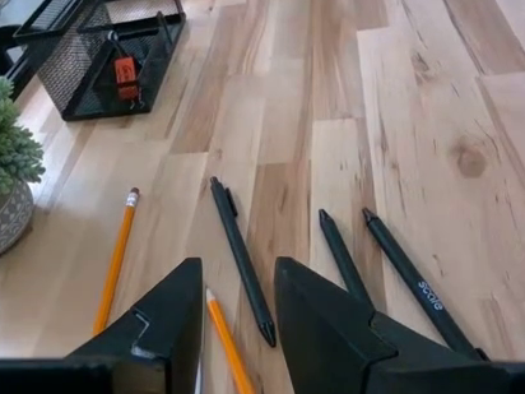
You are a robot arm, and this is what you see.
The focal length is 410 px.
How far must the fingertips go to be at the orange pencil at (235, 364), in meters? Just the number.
0.143
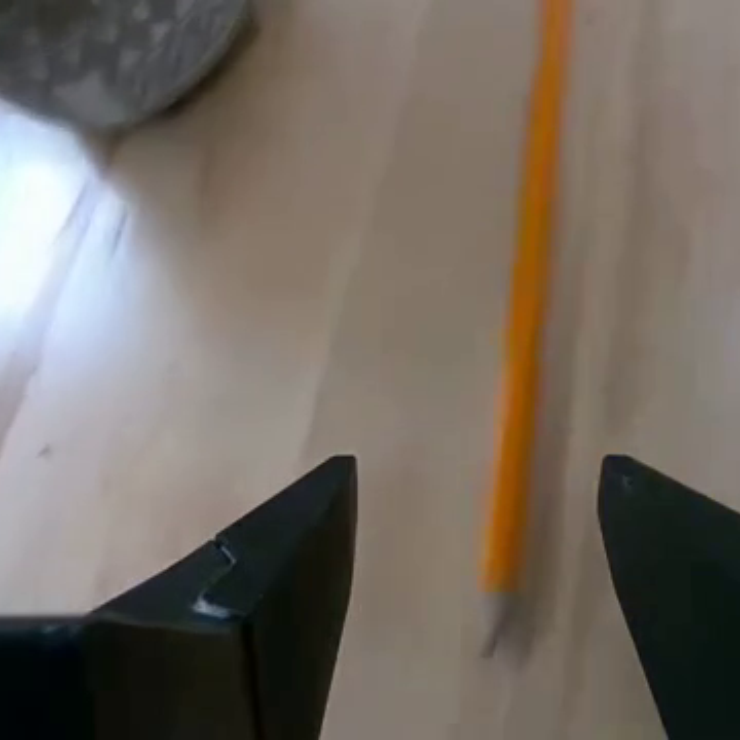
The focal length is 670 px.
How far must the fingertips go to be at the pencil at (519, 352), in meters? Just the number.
0.043
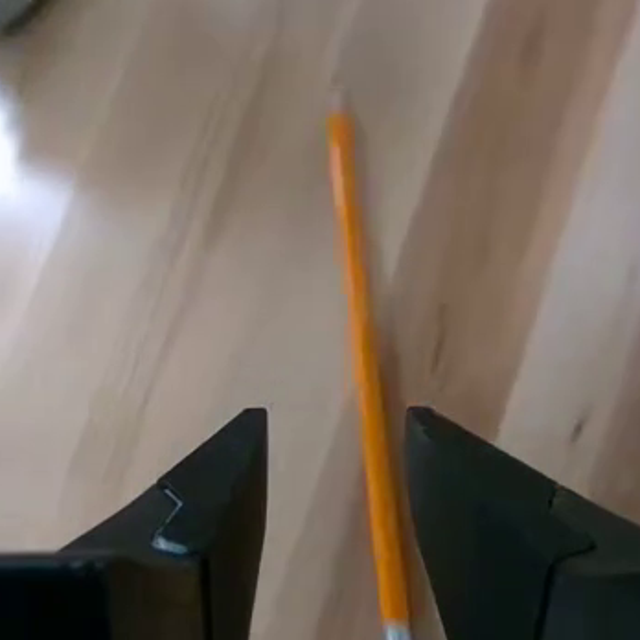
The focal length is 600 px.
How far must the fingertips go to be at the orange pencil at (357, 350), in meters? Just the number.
0.075
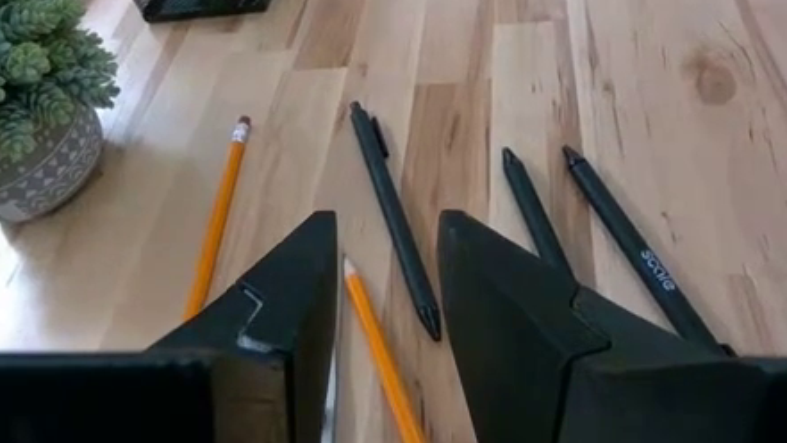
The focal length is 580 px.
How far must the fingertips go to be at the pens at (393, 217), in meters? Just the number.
0.169
